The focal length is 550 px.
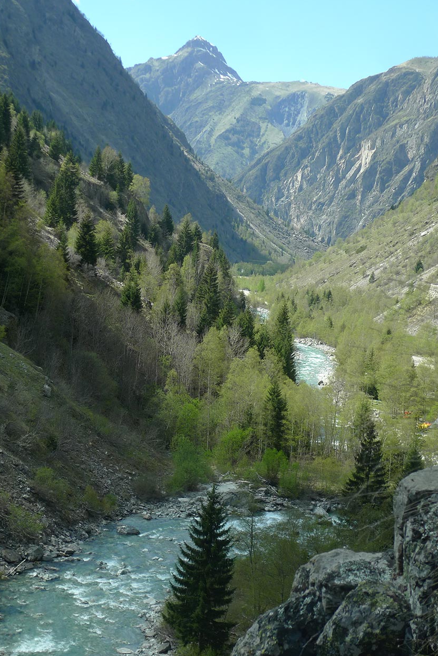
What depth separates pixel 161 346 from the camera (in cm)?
6764

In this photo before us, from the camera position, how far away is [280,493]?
51917 mm

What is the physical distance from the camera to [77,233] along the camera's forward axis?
241 feet

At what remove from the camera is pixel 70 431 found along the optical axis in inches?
1587

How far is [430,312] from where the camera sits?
656 centimetres

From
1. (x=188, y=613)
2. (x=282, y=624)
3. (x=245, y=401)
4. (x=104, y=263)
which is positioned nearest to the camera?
(x=282, y=624)

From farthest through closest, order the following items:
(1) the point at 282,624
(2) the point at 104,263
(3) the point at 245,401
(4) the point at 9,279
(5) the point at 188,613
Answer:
(2) the point at 104,263 → (3) the point at 245,401 → (4) the point at 9,279 → (5) the point at 188,613 → (1) the point at 282,624

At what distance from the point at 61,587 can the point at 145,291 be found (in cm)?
5620

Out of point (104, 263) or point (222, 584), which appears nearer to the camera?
point (222, 584)

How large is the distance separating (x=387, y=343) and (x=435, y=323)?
5.30 ft

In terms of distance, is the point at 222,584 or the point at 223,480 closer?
the point at 222,584

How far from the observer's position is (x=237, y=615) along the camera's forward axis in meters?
25.2

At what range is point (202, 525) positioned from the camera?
75.3 feet

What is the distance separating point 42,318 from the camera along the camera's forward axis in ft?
177

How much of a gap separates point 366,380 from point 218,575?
1762cm

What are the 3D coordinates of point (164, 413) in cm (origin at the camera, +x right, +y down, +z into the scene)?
(-568, 882, 5696)

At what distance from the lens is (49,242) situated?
217 feet

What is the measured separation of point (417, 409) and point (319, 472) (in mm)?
50849

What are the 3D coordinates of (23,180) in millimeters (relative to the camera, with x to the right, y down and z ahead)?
(-26678, -20052, 73792)

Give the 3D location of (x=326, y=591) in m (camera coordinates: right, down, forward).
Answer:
(2.05, 5.02, 10.66)

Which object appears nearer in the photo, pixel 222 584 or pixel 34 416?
pixel 222 584

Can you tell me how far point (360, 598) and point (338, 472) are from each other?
47896mm

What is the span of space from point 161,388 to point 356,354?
22.0 metres
